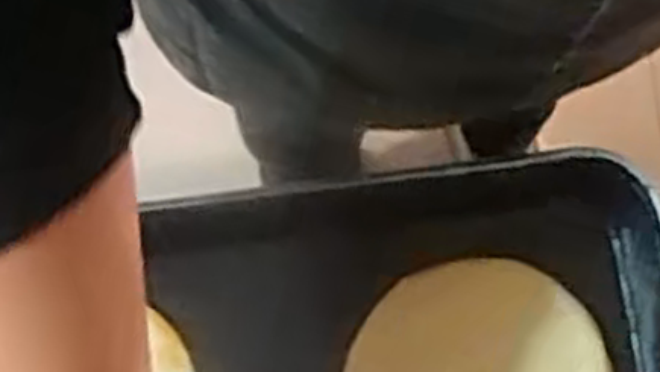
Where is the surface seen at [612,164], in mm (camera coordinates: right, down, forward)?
(127, -10, 504)

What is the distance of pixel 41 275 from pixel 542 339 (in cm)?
23.9

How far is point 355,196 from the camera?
53.1 centimetres

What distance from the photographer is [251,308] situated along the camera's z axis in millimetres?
526

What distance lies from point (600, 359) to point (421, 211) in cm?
10.7

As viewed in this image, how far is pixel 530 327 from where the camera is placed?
0.511 m

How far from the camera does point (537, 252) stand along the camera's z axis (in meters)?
0.517

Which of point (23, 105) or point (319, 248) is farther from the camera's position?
point (319, 248)

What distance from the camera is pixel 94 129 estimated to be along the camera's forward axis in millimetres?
374

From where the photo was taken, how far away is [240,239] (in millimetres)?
526

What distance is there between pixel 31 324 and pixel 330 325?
0.188 m

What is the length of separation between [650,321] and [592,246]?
0.139 feet

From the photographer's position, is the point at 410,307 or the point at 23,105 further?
the point at 410,307

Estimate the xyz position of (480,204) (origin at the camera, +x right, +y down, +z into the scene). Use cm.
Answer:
(7.0, 0.8, 52.3)

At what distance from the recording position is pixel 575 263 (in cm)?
51.4

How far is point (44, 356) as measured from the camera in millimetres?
372

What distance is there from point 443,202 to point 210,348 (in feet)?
0.419

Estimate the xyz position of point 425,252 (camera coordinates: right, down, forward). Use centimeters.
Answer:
(4.5, 3.1, 53.1)

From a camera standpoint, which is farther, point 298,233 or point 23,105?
point 298,233

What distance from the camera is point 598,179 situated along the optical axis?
0.507m

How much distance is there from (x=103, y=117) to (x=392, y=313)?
198 millimetres
